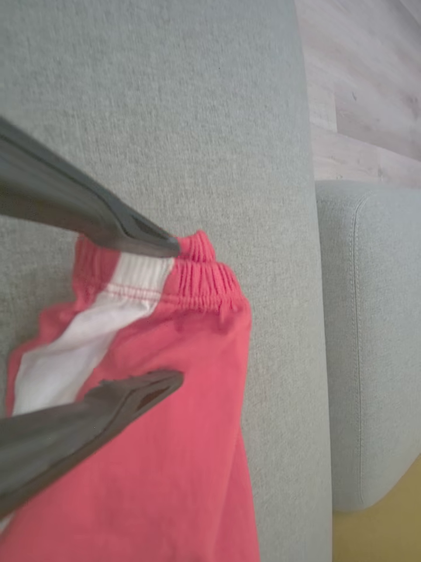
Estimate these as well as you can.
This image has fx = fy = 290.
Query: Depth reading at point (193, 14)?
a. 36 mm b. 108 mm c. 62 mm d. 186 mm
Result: d
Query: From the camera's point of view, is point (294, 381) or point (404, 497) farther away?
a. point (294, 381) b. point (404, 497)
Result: b
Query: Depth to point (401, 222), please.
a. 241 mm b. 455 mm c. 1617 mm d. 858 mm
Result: b
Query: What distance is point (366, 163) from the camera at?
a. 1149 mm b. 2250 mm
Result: a
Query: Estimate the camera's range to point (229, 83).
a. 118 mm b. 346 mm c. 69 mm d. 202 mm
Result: d
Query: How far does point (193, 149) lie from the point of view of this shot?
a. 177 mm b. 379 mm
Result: a
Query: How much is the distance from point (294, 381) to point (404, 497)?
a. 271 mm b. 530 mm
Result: b
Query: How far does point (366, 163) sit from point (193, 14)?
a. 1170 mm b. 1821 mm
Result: a
